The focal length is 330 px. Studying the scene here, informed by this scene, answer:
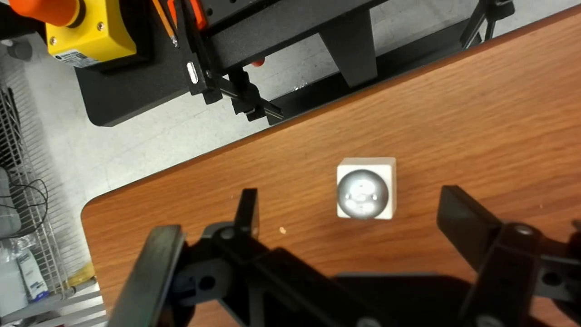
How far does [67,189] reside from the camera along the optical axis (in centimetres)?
124.2

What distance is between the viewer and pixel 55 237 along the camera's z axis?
1.259m

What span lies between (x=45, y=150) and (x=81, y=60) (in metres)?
1.200

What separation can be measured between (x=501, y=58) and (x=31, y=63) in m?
1.585

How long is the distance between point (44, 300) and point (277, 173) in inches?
49.41

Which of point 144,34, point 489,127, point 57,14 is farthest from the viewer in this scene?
point 144,34

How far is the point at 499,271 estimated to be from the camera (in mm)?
90

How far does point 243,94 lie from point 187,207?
0.144m

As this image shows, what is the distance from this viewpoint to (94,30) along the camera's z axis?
0.289 m

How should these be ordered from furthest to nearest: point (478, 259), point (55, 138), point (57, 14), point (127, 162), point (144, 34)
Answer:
1. point (55, 138)
2. point (127, 162)
3. point (144, 34)
4. point (57, 14)
5. point (478, 259)

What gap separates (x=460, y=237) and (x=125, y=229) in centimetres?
27.2

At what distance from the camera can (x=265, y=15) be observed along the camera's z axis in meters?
0.303

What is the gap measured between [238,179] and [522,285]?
21.4cm

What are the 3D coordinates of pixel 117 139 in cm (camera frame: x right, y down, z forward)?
(-61.4, -9.1, 117.8)

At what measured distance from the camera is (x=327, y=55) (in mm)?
960

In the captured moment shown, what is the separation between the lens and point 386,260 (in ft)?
0.794

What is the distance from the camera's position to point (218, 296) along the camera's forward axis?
114 mm

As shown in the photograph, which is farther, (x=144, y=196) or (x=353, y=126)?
(x=144, y=196)

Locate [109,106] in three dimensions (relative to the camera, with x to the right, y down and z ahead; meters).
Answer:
(-0.195, -0.063, 0.356)

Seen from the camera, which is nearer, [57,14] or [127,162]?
[57,14]

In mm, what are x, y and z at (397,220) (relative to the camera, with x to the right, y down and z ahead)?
(76, 40, 240)

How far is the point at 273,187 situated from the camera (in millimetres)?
264

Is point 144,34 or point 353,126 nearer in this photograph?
point 353,126
